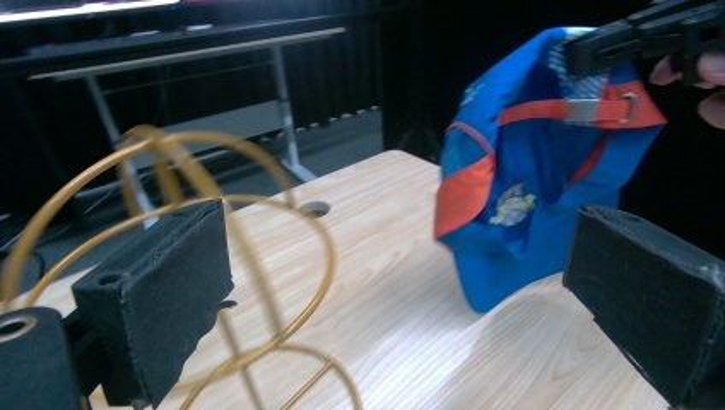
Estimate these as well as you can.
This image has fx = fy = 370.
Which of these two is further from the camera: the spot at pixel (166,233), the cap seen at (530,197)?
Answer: the cap seen at (530,197)
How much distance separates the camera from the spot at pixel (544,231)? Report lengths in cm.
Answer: approx. 36.9 centimeters
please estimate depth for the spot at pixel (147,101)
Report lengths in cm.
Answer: approx. 167.2 centimeters
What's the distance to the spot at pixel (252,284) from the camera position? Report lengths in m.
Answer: approx. 0.453 meters
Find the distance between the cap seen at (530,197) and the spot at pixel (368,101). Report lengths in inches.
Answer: approx. 96.1 inches
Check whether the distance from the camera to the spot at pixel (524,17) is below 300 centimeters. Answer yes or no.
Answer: yes
